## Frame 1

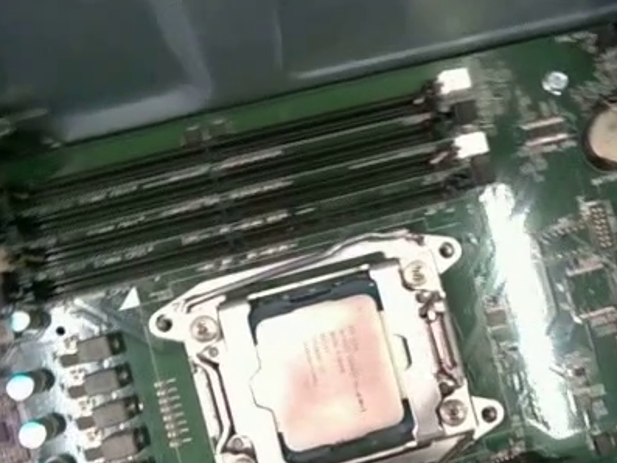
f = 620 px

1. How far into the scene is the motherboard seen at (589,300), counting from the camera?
20.1cm.
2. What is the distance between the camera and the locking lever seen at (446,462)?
19.3cm.
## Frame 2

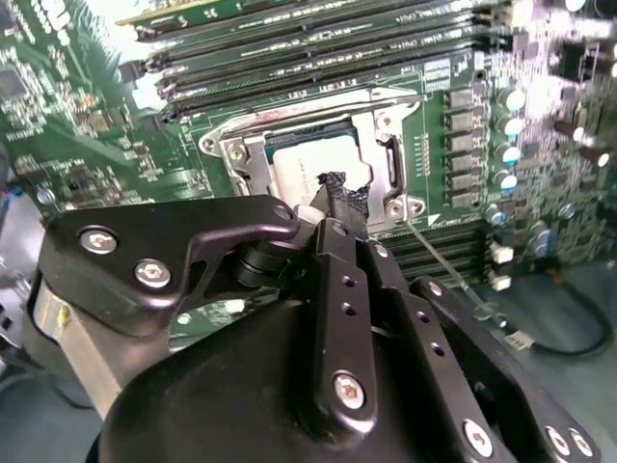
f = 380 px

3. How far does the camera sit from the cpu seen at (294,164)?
17.8cm.
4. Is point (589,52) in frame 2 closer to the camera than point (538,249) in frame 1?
Yes.
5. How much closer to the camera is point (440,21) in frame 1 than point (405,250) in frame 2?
2.9cm.
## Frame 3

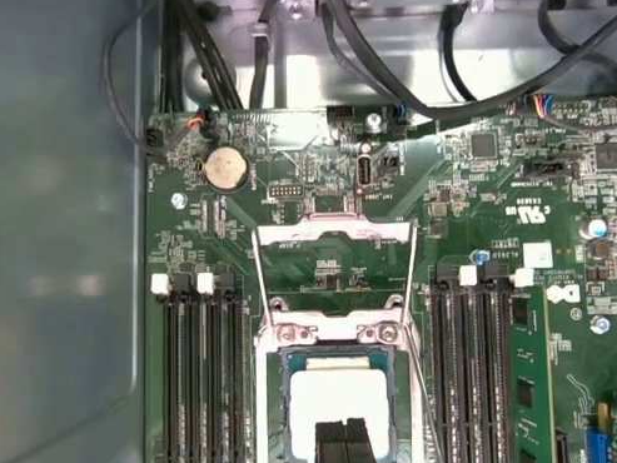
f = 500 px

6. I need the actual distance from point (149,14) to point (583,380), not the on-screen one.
27.4cm.
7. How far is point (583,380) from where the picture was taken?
22.1cm.
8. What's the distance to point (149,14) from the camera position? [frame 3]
25.3cm.
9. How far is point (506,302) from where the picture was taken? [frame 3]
22.0cm.
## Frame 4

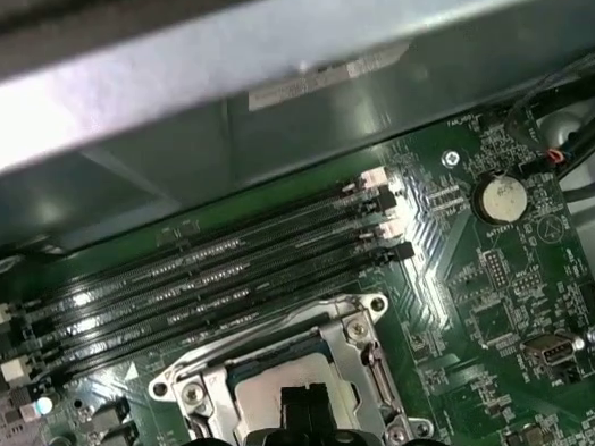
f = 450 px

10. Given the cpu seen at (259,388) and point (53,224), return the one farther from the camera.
The cpu seen at (259,388).
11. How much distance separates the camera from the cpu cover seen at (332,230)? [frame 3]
23.0cm.
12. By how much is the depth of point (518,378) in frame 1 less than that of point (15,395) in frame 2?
3.9cm.
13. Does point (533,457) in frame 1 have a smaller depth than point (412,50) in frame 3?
Yes.
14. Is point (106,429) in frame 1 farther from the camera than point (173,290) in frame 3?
No.
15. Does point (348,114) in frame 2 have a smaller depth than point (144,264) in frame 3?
Yes.
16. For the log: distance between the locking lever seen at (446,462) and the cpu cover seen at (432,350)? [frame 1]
3.8cm.
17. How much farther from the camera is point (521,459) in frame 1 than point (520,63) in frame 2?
2.5cm.
